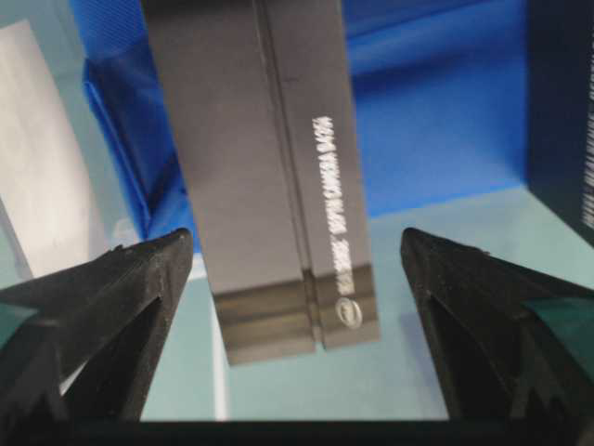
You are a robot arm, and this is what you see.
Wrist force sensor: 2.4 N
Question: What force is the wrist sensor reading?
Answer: 2.4 N.

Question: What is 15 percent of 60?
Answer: 15 percent of 60 is 9.

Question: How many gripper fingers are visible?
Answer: Two.

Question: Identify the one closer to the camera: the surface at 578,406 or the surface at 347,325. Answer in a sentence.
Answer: The surface at 578,406 is closer to the camera.

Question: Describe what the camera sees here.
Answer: A long dark grey box with white printing lies diagonally on a pale bluish surface, with blue material beneath its upper part. Two dark gripper fingers reach in from the lower left and lower right. There is a white object at the left edge and a dark object at the upper right.

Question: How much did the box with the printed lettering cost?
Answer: Can't tell from the photo.

